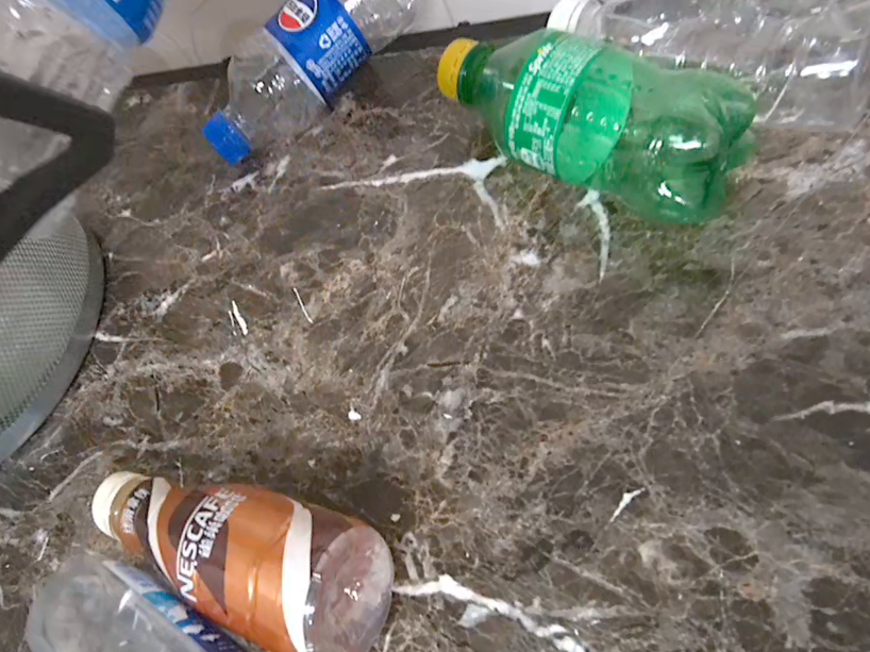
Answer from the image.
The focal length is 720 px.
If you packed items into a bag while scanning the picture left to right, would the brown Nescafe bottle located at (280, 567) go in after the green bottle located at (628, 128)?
no

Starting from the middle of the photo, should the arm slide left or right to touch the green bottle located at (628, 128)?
right

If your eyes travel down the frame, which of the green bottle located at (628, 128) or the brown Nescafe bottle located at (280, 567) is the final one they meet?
the brown Nescafe bottle

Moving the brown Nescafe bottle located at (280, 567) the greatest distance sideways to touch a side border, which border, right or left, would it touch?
right

